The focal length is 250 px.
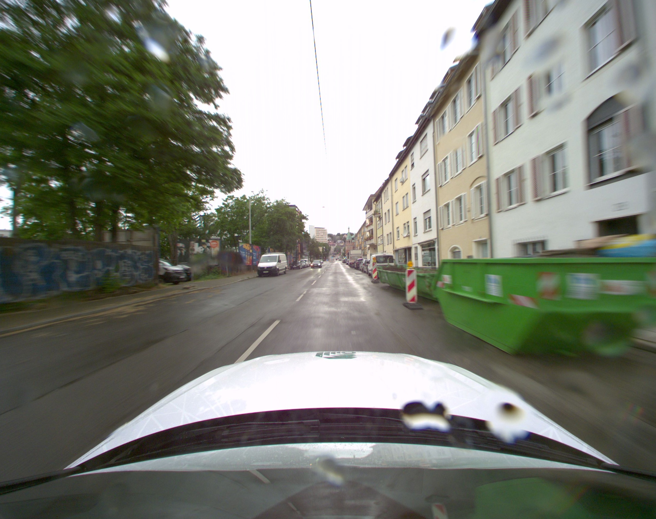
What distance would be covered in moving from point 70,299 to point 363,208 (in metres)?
54.6

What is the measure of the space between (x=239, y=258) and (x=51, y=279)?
17.8 m

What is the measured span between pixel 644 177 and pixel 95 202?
723 inches

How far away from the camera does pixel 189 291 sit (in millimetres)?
12831

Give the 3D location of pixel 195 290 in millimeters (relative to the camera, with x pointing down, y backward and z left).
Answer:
(1701, -13262, 7420)

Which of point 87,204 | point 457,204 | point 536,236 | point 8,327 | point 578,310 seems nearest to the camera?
point 578,310

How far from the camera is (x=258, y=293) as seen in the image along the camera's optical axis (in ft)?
35.6

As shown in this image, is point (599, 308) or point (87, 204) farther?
point (87, 204)

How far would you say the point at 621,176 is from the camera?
670cm

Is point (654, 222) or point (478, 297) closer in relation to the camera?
point (478, 297)

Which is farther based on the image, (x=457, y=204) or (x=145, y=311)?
(x=457, y=204)

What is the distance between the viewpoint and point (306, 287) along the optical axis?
12624 millimetres

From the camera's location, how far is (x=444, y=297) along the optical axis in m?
5.87

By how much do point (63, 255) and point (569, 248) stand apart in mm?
14795

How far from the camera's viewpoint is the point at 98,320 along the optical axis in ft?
20.5

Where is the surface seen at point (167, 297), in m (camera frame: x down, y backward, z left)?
(1.65, -10.37, 6.99)

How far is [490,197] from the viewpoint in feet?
40.5

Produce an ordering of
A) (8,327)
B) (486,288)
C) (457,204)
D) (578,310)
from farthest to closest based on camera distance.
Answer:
(457,204) → (8,327) → (486,288) → (578,310)

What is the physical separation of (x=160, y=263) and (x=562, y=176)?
19.6 meters

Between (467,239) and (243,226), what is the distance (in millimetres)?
44609

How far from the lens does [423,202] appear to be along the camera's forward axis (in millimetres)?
21823

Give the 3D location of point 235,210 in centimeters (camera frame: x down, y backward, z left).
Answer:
(-807, -4208, 1669)

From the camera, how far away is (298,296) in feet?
31.7
